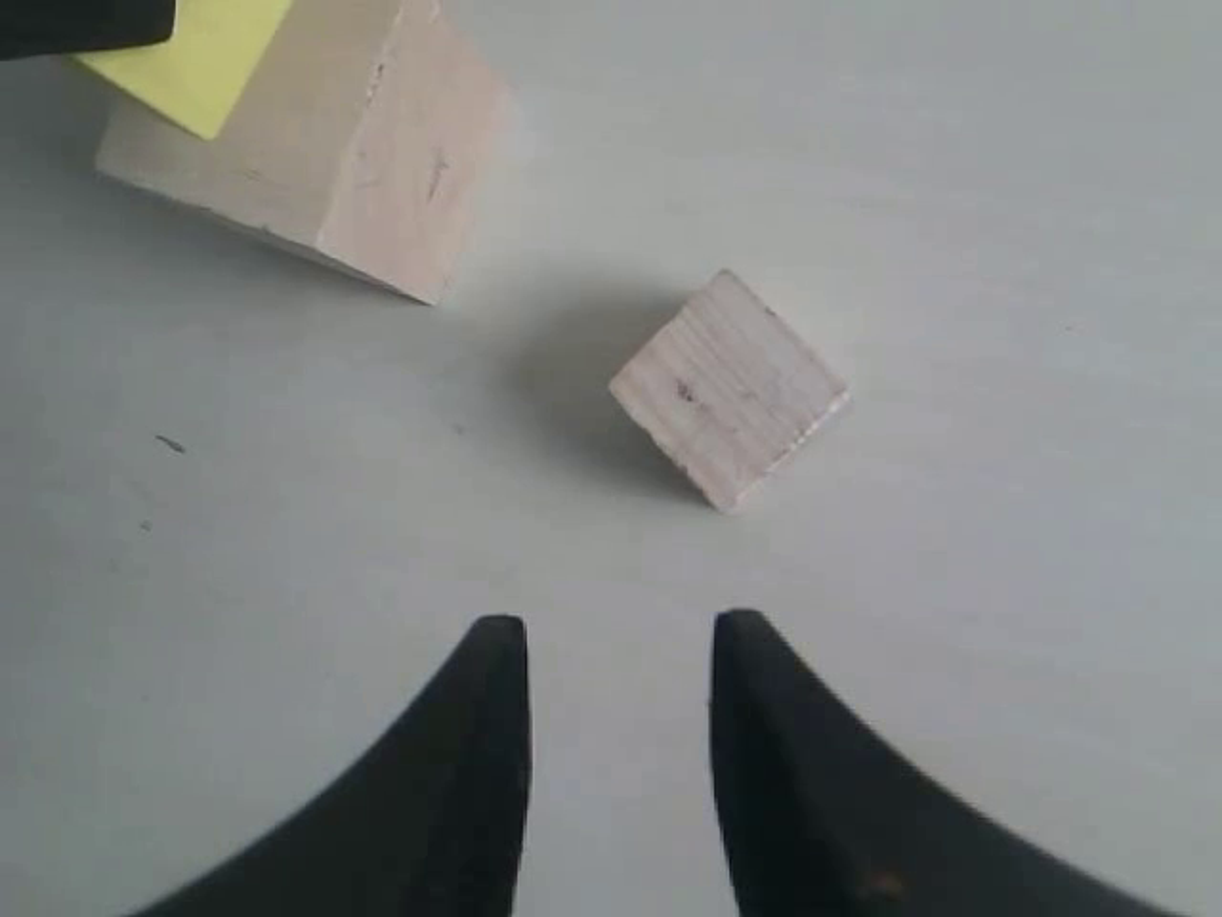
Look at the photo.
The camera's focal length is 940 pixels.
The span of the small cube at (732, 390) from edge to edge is 0.051 m.
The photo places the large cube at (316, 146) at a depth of 0.262 m.
